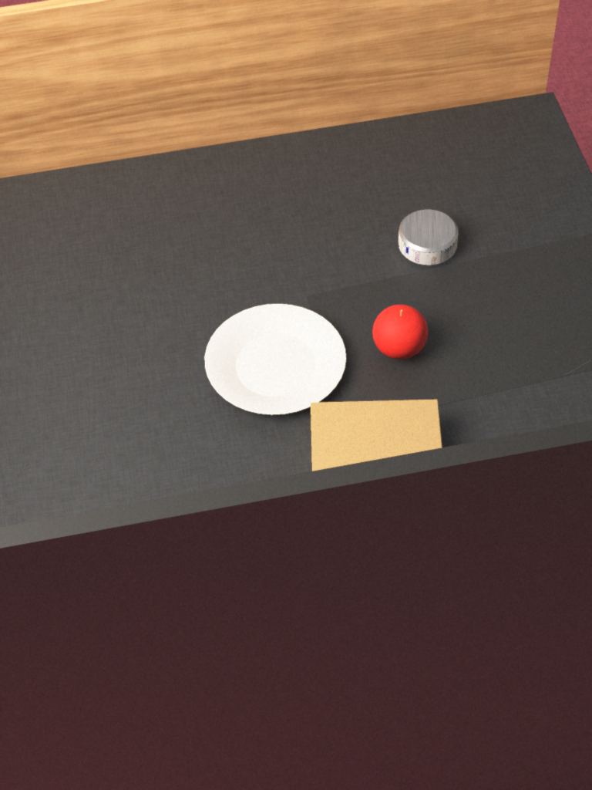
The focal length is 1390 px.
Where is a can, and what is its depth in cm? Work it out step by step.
Location: (428, 237)
Endpoints: (398, 237), (457, 237)
Apparent size = 457 − 398 = 59 px
Real size ≈ 8.3 cm
Depth = focal length × real size ÷ apparent size = 1390 × 8.3 ÷ 59 = 195.5 cm
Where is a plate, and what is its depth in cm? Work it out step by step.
Location: (275, 359)
Endpoints: (205, 359), (345, 359)
Apparent size = 345 − 205 = 140 px
Real size ≈ 19.0 cm
Depth = focal length × real size ÷ apparent size = 1390 × 19.0 ÷ 140 = 188.6 cm
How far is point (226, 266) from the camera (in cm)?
200.3
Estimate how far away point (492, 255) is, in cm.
200.2
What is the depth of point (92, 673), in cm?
134.2
